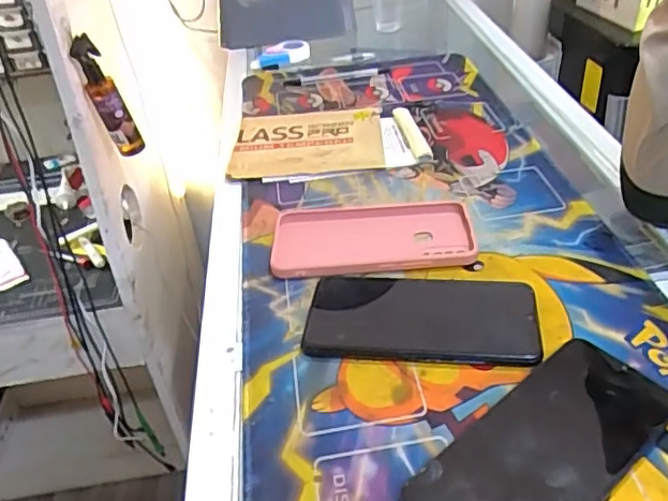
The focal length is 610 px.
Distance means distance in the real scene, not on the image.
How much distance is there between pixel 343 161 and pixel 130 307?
456 millimetres

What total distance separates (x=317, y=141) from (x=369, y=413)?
333mm

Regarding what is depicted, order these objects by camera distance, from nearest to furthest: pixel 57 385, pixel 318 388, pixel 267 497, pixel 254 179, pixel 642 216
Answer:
pixel 267 497 → pixel 318 388 → pixel 642 216 → pixel 254 179 → pixel 57 385

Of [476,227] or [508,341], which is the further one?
[476,227]

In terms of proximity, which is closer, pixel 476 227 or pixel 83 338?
pixel 476 227

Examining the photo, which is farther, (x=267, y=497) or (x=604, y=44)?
(x=604, y=44)

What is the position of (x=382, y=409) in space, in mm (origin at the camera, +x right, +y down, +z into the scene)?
(29, 96, 369)

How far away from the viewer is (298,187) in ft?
1.875

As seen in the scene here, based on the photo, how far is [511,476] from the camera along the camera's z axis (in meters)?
0.321

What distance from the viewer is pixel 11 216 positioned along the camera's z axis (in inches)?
41.65

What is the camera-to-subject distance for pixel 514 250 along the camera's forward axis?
1.559 ft

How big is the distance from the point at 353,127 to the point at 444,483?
41.1cm

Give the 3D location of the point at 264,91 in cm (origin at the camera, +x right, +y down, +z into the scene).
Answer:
(-8.2, -18.9, 73.2)

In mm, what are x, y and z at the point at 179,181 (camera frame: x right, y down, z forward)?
(-312, -140, 1264)

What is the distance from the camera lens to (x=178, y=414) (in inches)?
40.57

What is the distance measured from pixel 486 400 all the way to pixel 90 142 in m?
0.604

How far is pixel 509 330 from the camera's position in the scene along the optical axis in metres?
0.396

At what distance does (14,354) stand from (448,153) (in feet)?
2.290

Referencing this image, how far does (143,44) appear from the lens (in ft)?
3.383

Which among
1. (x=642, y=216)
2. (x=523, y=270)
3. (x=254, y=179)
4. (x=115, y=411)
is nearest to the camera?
(x=523, y=270)

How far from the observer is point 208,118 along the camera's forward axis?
1.154 m

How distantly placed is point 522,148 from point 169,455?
0.822m

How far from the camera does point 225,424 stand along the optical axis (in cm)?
37.8
